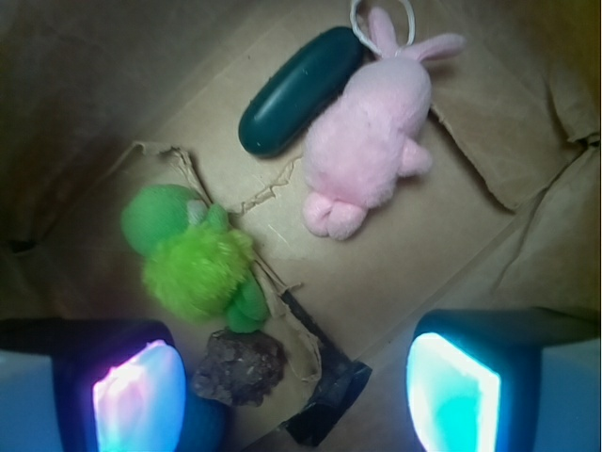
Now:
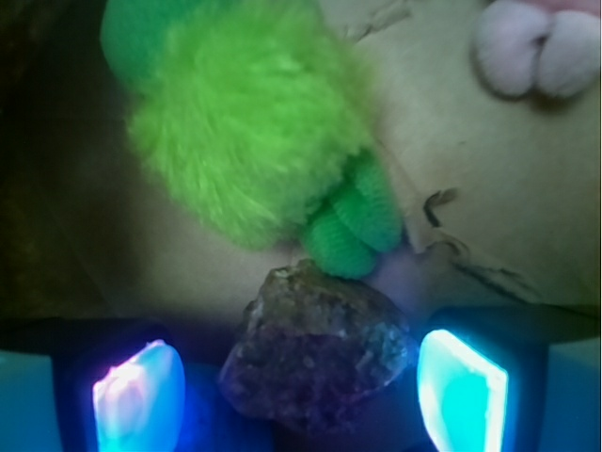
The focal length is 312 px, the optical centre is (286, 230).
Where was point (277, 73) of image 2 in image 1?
[201, 264]
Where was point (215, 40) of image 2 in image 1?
[177, 250]
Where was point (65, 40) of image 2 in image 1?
[86, 202]
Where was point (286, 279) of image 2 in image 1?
[216, 338]
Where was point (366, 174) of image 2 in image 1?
[245, 290]
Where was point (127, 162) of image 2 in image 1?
[132, 274]
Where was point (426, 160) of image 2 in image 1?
[286, 268]
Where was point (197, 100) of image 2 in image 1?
[171, 273]
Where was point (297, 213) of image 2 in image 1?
[217, 309]
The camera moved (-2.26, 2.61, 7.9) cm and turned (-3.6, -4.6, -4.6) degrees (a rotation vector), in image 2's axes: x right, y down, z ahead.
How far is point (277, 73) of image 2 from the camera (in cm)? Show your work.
Match in image 1: (201, 264)
Lens distortion: small
Corrected for the turn = (201, 264) rotated by (3.6, 4.6, 4.6) degrees = (226, 238)
Shift in y = 238 - 73 = 165 px
Pixels from centre = 238 - 230 = 8 px
Depth = (focal length * move down - pixels from centre * move ahead) / shift = (312 * 2.61 - 8 * 7.9) / 165 = (814.32 - 63.2) / 165 = 751.12 / 165 = 4.6 cm
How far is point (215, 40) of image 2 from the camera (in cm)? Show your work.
Match in image 1: (177, 250)
Lens distortion: small
Corrected for the turn = (177, 250) rotated by (3.6, 4.6, 4.6) degrees = (204, 223)
Shift in y = 223 - 40 = 183 px
Pixels from centre = 223 - 230 = -7 px
Depth = (focal length * move down - pixels from centre * move ahead) / shift = (312 * 2.61 - (-7) * 7.9) / 183 = (814.32 - (-55.3)) / 183 = 869.62 / 183 = 4.8 cm
